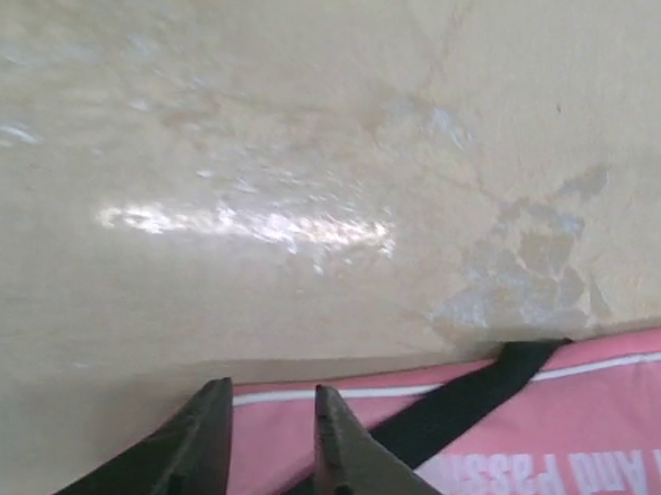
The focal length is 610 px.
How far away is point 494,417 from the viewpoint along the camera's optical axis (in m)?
0.231

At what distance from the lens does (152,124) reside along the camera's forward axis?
0.205 meters

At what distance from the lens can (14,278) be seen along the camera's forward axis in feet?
0.610

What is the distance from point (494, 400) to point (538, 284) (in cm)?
6.2

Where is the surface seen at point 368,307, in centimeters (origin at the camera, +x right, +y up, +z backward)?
(1.5, -2.3, -23.5)

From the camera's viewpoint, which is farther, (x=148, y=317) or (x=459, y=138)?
(x=459, y=138)

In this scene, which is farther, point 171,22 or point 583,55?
point 583,55

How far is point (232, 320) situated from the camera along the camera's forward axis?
8.40 inches

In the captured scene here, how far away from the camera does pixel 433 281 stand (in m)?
0.247

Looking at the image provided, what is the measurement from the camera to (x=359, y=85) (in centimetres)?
23.7

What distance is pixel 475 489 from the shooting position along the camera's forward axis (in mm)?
213

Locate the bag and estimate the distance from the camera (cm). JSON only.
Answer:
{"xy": [610, 447], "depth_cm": 24.0}

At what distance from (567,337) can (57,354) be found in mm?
211

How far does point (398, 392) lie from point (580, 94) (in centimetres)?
16.0

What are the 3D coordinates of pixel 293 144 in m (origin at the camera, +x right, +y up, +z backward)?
(-0.014, 0.037, -0.225)

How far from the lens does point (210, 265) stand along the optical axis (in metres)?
0.211

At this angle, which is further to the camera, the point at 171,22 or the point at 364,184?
the point at 364,184

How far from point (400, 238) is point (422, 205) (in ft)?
0.054
